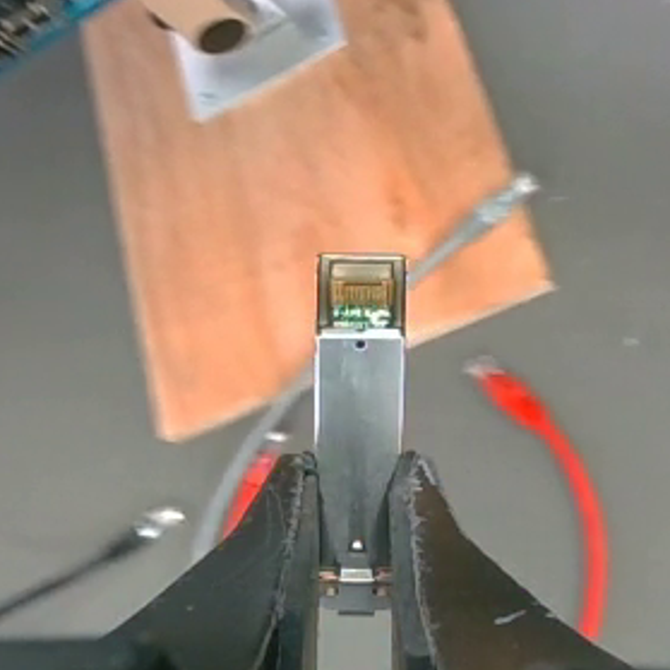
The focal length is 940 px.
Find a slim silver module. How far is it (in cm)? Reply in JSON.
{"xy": [363, 359], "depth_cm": 13.9}
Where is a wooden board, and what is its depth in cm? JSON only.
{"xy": [291, 190], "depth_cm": 50.5}
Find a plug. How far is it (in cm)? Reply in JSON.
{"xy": [515, 392], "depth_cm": 43.7}
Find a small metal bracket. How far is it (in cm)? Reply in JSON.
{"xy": [258, 10], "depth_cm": 51.9}
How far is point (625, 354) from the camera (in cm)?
42.6
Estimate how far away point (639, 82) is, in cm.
44.9
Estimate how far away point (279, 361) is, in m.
0.489
